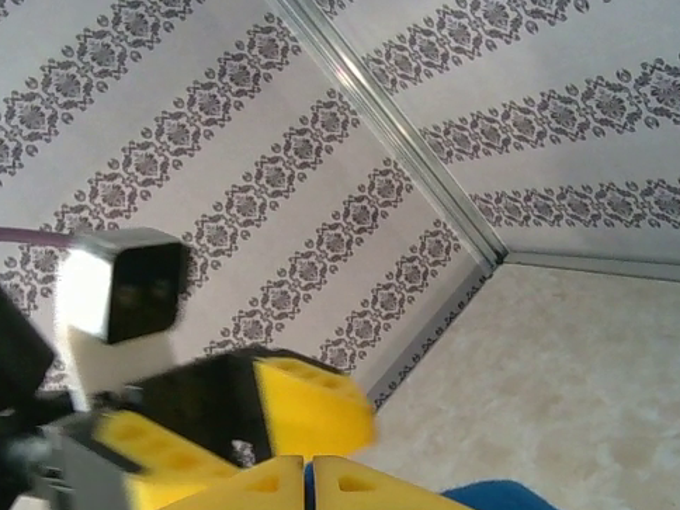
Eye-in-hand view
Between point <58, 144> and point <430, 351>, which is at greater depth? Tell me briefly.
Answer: Between point <58, 144> and point <430, 351>, the object deeper in the scene is point <430, 351>.
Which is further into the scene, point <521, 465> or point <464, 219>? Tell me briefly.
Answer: Between point <464, 219> and point <521, 465>, the one that lies farther from the camera is point <464, 219>.
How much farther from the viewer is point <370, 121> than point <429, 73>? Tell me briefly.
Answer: Taking point <429, 73> as the reference, point <370, 121> is farther away by 0.119 meters.
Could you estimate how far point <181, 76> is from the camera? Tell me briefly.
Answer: The estimated depth of point <181, 76> from the camera is 0.735 meters.
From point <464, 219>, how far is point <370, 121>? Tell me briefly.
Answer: As the crow flies, point <464, 219> to point <370, 121> is 0.221 meters.
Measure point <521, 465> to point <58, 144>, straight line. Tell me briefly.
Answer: The 3D distance between point <521, 465> and point <58, 144> comes to 0.659 meters.
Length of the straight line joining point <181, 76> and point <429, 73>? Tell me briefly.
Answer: The estimated distance from point <429, 73> to point <181, 76> is 0.326 meters.
